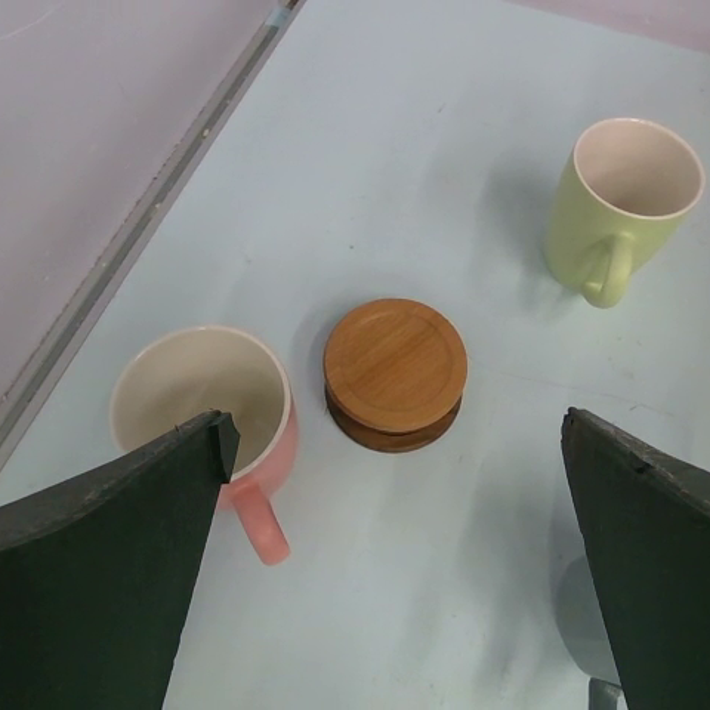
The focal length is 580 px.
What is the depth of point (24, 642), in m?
0.071
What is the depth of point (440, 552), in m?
0.343
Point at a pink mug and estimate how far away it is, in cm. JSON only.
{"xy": [195, 370], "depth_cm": 30.3}
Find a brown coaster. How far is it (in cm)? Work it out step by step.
Location: (392, 358)
Edge pixels: (395, 299), (395, 451)
Apparent size = 451 - 299 = 152 px
Physical size ≈ 9.9 cm
Distance from the camera = focal length × physical size / apparent size = 580 × 9.9 / 152 = 37.8 cm
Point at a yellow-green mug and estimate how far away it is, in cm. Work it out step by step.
Location: (633, 176)
Edge pixels: (566, 166), (663, 243)
Apparent size = √((663 - 566)² + (243 - 166)²) = 124 px
Physical size ≈ 7.6 cm
Distance from the camera = focal length × physical size / apparent size = 580 × 7.6 / 124 = 35.5 cm
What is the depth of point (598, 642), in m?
0.323
